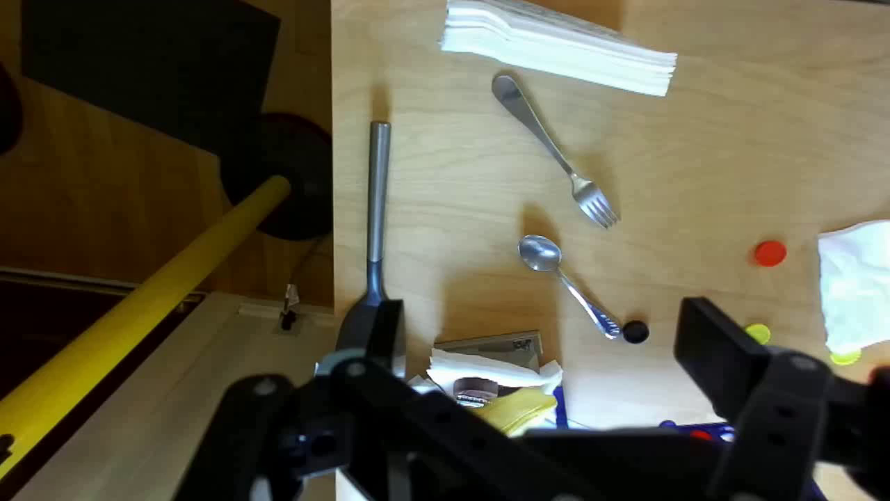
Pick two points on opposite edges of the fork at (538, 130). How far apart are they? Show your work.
True size ≈ 21.0 cm
Endpoints: (497, 76), (610, 225)
Apparent size = √((610 - 497)² + (225 - 76)²) = 187 px
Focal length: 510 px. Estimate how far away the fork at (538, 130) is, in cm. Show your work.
Distance from the camera = focal length × true size / apparent size = 510 × 21.0 / 187 = 57.3 cm
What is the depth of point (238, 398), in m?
0.102
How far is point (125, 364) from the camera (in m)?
1.319
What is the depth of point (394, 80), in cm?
53.1
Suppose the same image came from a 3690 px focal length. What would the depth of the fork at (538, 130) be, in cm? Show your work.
Distance from the camera = focal length × true size / apparent size = 3690 × 21.0 / 187 = 414.4 cm
